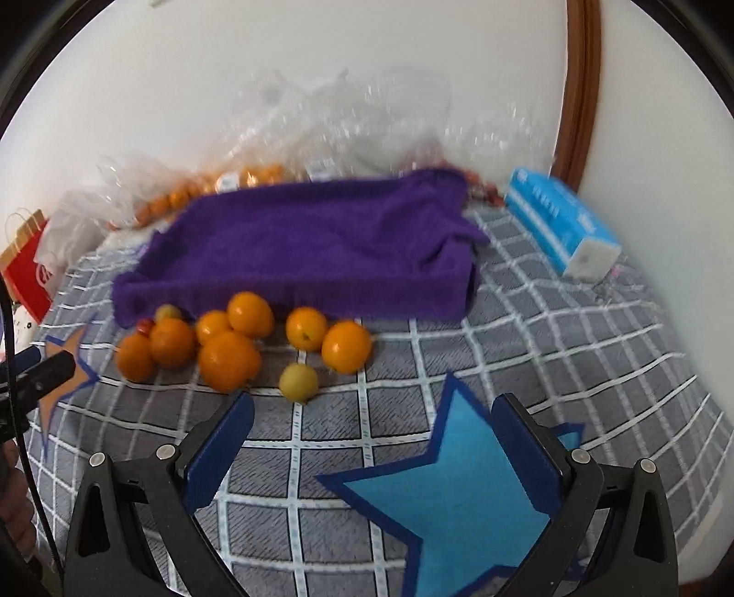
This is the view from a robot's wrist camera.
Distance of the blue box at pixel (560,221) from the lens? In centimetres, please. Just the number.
24.2

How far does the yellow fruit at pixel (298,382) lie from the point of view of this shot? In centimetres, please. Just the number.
16.6

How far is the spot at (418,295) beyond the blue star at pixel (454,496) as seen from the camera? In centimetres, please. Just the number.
8.3

